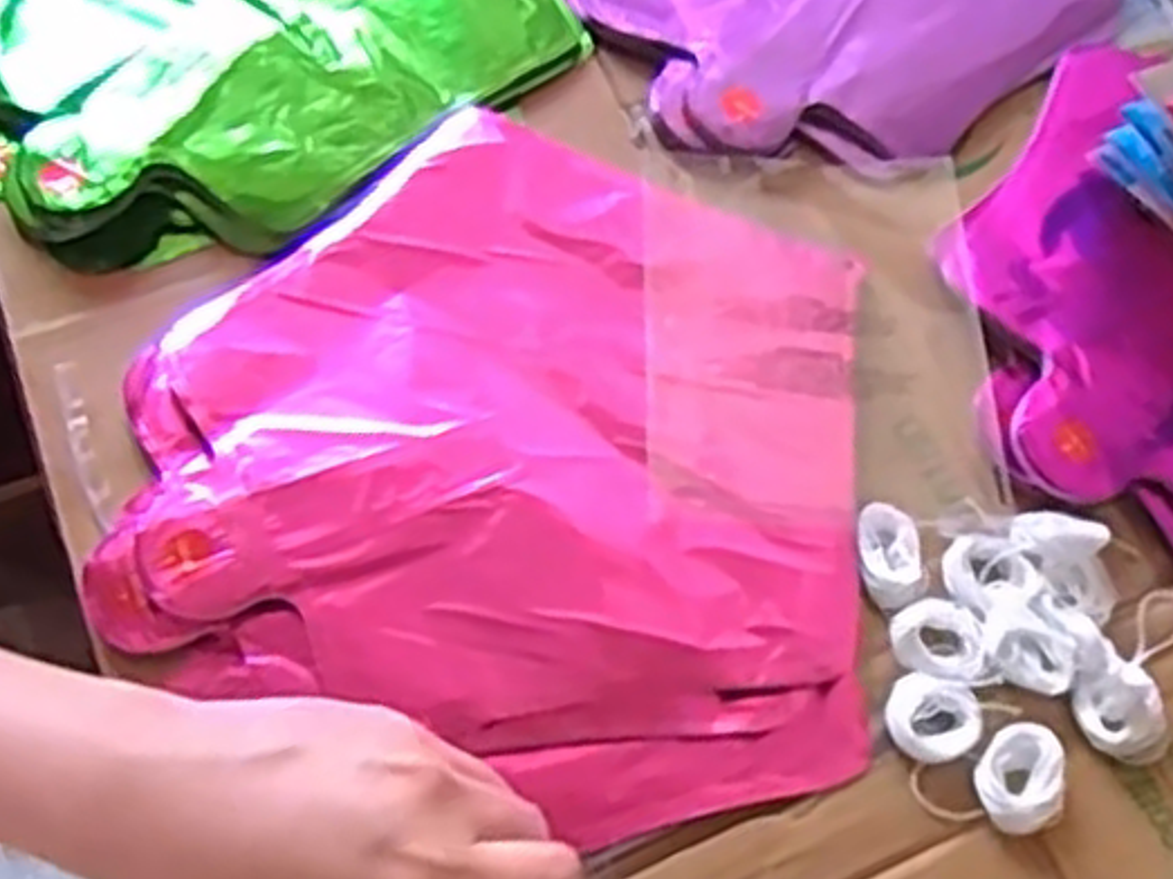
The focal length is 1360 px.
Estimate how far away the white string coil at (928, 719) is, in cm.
41.9
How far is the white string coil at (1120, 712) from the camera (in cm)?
42.4
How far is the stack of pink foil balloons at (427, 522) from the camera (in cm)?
45.4
